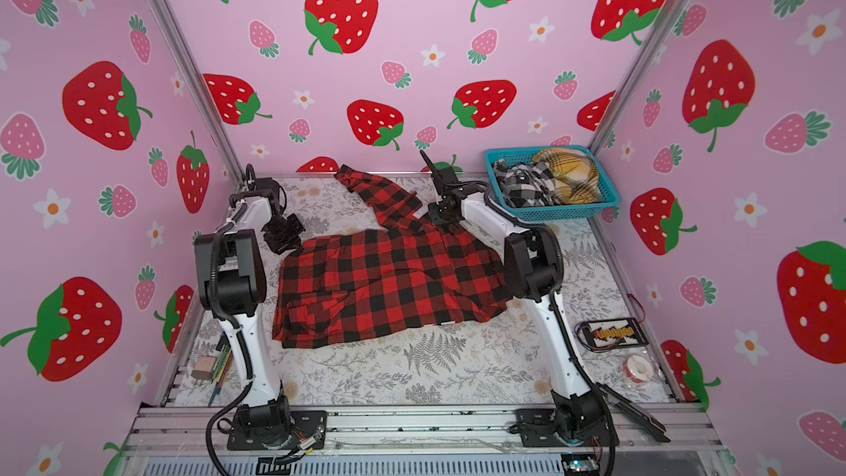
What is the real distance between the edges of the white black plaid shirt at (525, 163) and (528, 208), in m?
0.174
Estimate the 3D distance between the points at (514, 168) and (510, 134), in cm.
11.1
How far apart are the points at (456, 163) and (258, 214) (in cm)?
73.9
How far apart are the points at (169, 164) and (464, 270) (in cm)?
80.8
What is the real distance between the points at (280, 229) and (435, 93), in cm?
58.2
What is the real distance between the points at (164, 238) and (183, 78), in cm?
42.6
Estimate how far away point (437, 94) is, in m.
1.045
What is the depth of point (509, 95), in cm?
104.3
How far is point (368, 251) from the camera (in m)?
1.033
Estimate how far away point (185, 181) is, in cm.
96.0
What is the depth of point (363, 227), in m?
1.103
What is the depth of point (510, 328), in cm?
89.7
